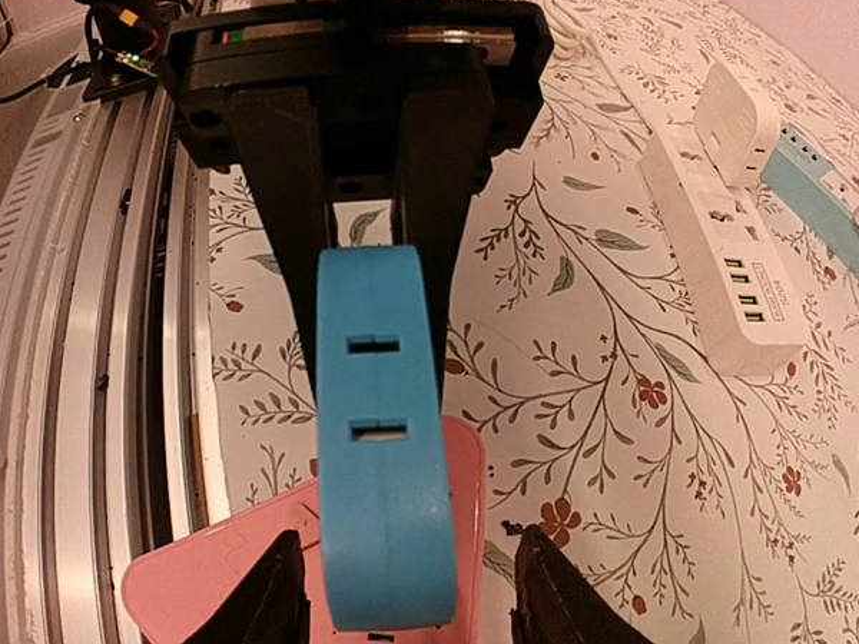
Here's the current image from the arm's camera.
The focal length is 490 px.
**Starting from the white power strip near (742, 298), which way in the image do you go to reach the white adapter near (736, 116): up or down?**
Up.

**Along the image's horizontal axis, which side of the white power strip do the jaws fall on?**
Left.

**Identify the direction, left or right, in which the white adapter must move to be horizontally centred in the picture.**
Left.

